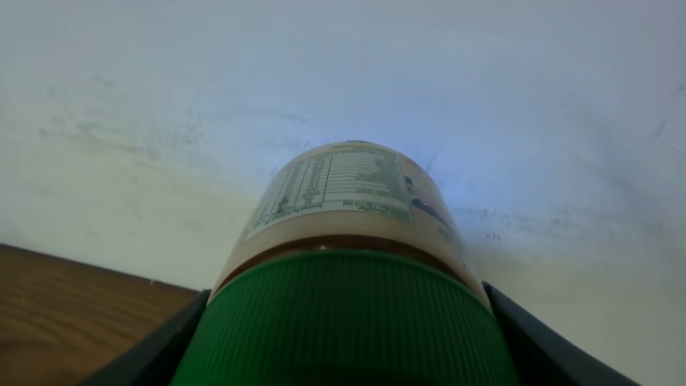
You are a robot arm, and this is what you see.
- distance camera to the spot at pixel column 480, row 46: 13.1 cm
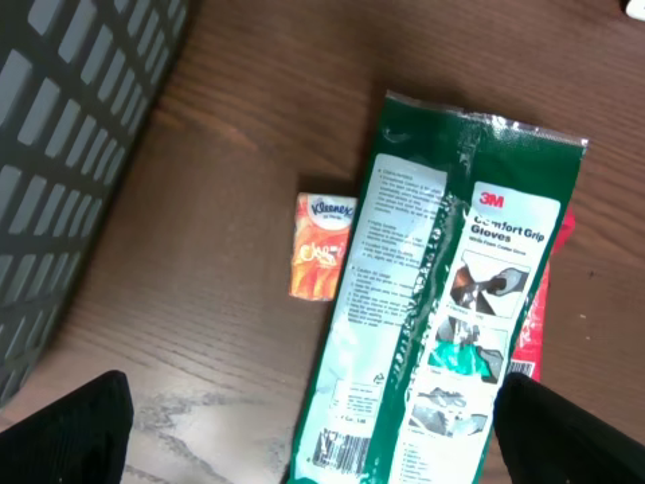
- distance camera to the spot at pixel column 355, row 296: 30.5 cm
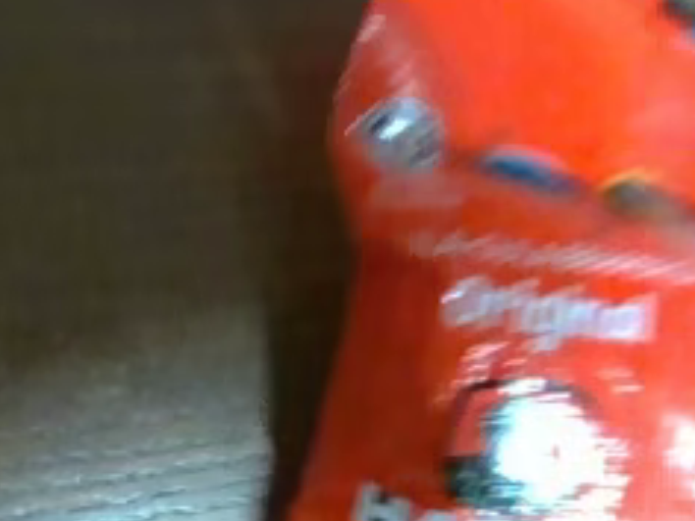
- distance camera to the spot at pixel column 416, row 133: 11.8 cm
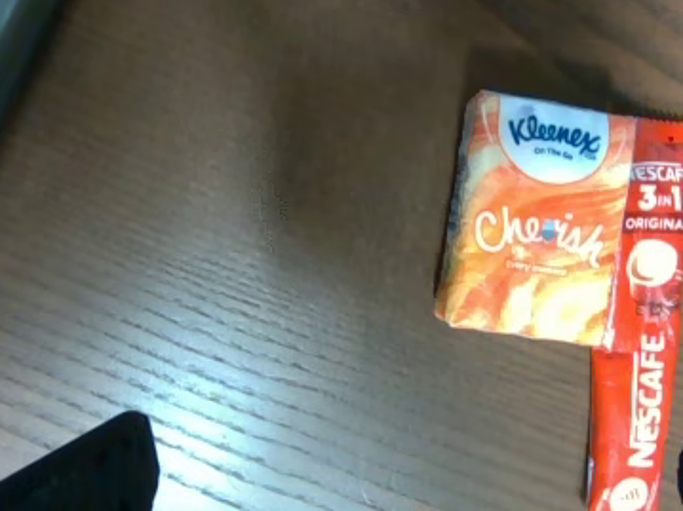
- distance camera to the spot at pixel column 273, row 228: 21.1 cm
